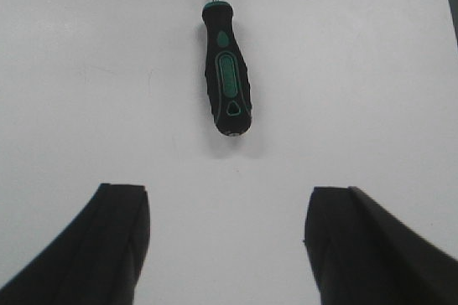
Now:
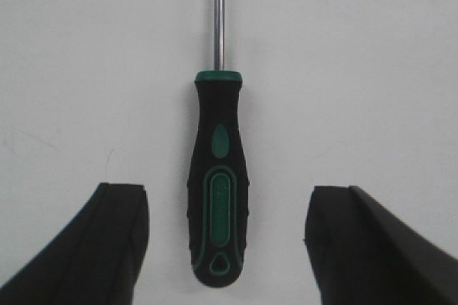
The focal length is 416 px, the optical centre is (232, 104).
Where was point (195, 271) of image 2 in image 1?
[217, 125]
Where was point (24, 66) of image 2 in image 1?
[93, 24]
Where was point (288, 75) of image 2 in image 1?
[264, 10]
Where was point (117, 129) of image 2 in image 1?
[154, 54]
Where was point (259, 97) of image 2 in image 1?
[247, 24]
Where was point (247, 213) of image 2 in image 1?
[249, 85]
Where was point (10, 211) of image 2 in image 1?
[85, 113]
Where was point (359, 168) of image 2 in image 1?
[325, 59]
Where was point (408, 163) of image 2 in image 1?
[359, 52]
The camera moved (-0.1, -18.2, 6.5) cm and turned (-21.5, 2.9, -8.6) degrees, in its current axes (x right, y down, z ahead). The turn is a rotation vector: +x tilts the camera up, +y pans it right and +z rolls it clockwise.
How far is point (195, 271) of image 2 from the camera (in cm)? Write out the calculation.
Match in image 1: (217, 125)
Lens distortion: small
Corrected for the turn = (217, 125) rotated by (21.5, -2.9, 8.6) degrees = (203, -40)
Shift in y = -40 - 271 = -311 px
Pixels from centre = -40 - 104 = -144 px
Depth = (focal length * move down - pixels from centre * move ahead) / shift = (416 * (-18.2) - (-144) * 6.5) / (-311) = (-7571.2 - (-936)) / (-311) = -6635.2 / (-311) = 21.3 cm
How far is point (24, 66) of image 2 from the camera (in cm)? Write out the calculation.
Match in image 1: (93, 24)
Lens distortion: small
Corrected for the turn = (93, 24) rotated by (21.5, -2.9, 8.6) degrees = (72, -191)
Shift in y = -191 - 66 = -257 px
Pixels from centre = -191 - 104 = -295 px
Depth = (focal length * move down - pixels from centre * move ahead) / shift = (416 * (-18.2) - (-295) * 6.5) / (-257) = (-7571.2 - (-1917.5)) / (-257) = -5653.7 / (-257) = 22.0 cm
